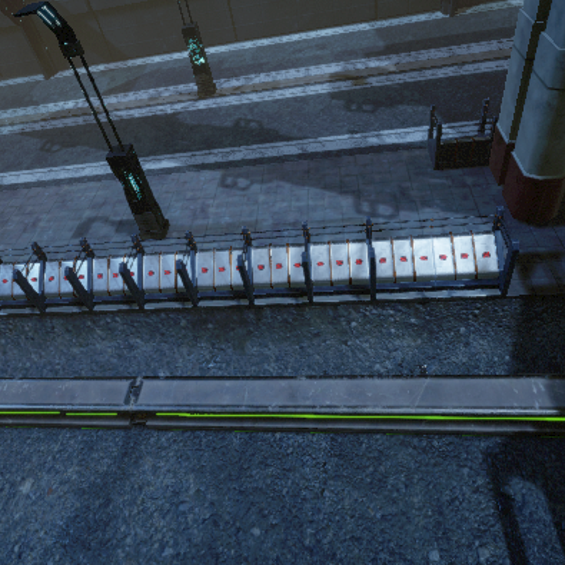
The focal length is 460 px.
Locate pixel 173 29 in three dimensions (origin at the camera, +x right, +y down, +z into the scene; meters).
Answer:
(-4.84, -11.25, 18.90)

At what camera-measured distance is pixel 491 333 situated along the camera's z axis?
8.96 metres

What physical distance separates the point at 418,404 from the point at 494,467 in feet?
4.87

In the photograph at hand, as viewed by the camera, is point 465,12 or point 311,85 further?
point 465,12

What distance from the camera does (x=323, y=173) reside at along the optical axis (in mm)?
11945

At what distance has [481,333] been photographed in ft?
29.5

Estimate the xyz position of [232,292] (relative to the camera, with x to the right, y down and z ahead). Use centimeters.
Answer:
(-106, 16, 946)

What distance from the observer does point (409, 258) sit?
893 centimetres

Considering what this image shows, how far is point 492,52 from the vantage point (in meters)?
14.9

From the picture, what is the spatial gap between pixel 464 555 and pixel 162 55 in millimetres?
20627

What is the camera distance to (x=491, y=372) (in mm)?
8849

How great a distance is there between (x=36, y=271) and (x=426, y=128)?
35.2 feet

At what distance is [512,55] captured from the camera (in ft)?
29.2

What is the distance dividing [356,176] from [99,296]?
6891 mm

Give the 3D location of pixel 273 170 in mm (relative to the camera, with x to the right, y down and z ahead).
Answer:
(-269, -3124, 12368)

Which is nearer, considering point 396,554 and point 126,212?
point 396,554

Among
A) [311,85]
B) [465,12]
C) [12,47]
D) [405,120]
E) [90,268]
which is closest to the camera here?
[90,268]

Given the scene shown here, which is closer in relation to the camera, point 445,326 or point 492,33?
point 445,326

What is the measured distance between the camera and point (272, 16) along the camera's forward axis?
1838 cm

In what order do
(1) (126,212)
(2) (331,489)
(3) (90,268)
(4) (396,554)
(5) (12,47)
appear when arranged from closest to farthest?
(4) (396,554), (2) (331,489), (3) (90,268), (1) (126,212), (5) (12,47)

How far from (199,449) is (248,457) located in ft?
3.08

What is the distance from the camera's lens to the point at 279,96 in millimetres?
15209

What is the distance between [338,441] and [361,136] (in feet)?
27.1
